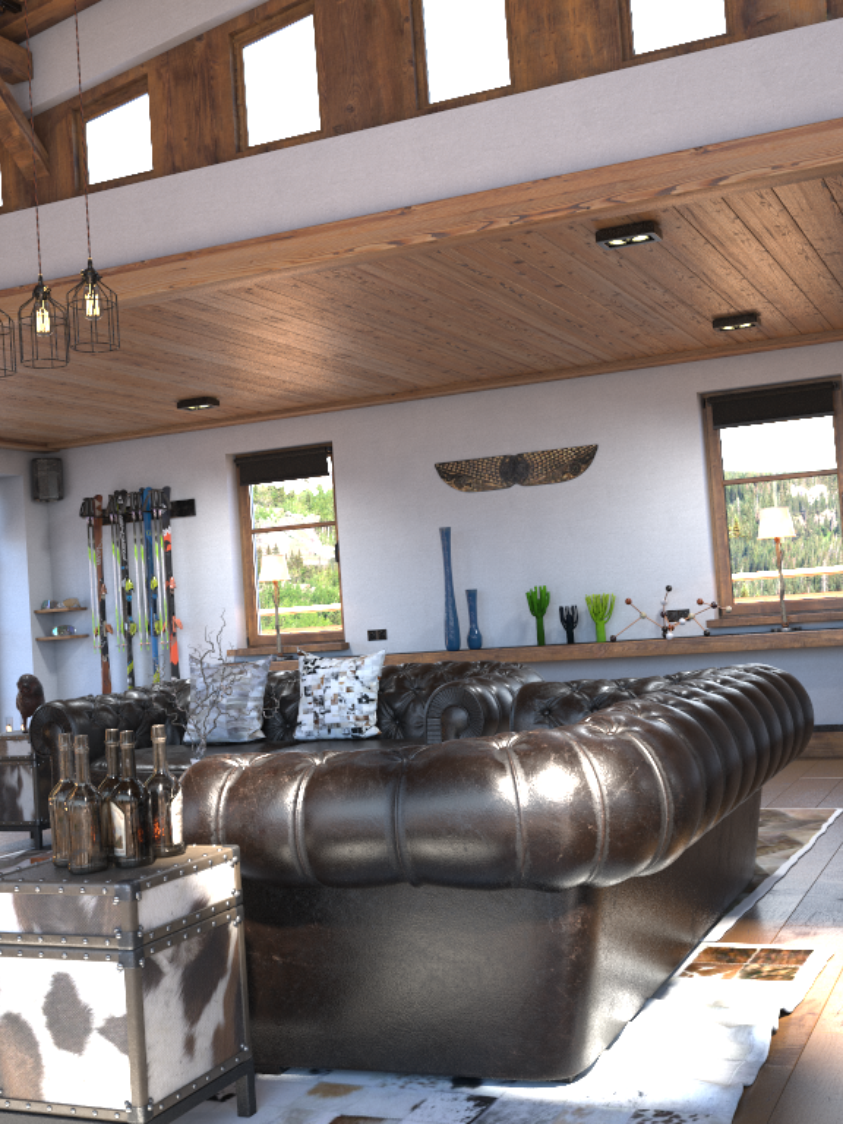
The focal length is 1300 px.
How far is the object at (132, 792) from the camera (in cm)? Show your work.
Opposite edges: (123, 733), (134, 866)
Actual size ≈ 28.8 cm
Size in the image = √((134 − 123)² + (866 − 733)²) = 133 px
Distance from the camera = focal length × actual size ÷ size in the image = 1300 × 28.8 ÷ 133 = 281.5 cm
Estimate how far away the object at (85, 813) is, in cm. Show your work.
Opposite edges: (84, 735), (88, 873)
Actual size ≈ 29.3 cm
Size in the image = √((88 − 84)² + (873 − 735)²) = 138 px
Distance from the camera = focal length × actual size ÷ size in the image = 1300 × 29.3 ÷ 138 = 276.0 cm
